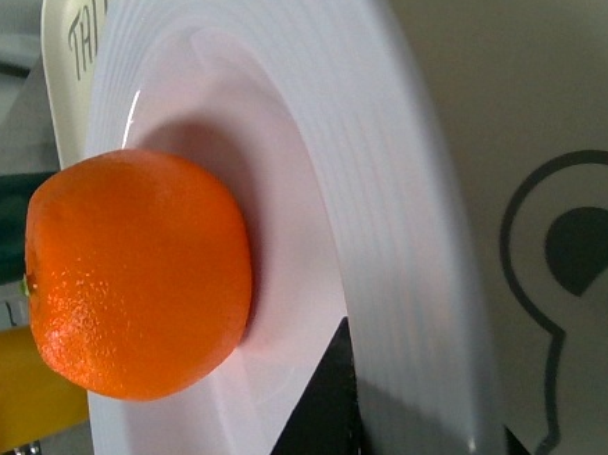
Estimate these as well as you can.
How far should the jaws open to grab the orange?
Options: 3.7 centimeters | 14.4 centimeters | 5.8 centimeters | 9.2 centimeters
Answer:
5.8 centimeters
